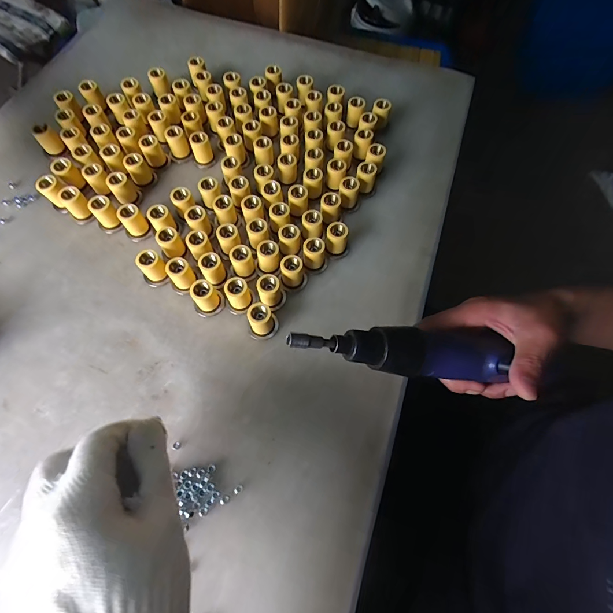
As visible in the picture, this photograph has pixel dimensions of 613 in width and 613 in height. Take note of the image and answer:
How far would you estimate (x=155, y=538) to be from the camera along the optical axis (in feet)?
0.574

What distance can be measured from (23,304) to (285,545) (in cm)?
34.2

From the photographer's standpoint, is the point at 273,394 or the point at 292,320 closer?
the point at 273,394

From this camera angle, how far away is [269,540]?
261mm

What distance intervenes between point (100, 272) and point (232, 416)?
0.214 metres

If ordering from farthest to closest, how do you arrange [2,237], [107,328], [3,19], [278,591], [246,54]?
[3,19]
[246,54]
[2,237]
[107,328]
[278,591]

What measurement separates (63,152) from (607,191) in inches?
64.05

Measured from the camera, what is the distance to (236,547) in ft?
0.845

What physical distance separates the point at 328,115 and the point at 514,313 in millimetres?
320

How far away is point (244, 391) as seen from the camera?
30.4 cm

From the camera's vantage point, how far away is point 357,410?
0.295 meters

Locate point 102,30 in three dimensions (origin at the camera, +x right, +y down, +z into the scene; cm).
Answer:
(-29.6, -40.1, 48.2)

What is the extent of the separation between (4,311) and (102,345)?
0.111m

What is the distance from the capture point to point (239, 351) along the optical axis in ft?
1.063

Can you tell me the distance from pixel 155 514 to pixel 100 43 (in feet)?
2.022

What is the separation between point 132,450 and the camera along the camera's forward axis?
0.209 meters

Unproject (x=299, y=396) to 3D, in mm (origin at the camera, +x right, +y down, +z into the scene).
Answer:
(-6, 81, 298)

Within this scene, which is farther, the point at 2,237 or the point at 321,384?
the point at 2,237

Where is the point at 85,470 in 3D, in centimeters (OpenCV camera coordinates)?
(-11.8, 8.8, 17.8)

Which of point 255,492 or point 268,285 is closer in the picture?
point 255,492

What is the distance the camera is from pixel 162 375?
0.314 metres

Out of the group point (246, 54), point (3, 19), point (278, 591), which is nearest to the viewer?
point (278, 591)

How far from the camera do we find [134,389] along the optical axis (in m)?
0.310
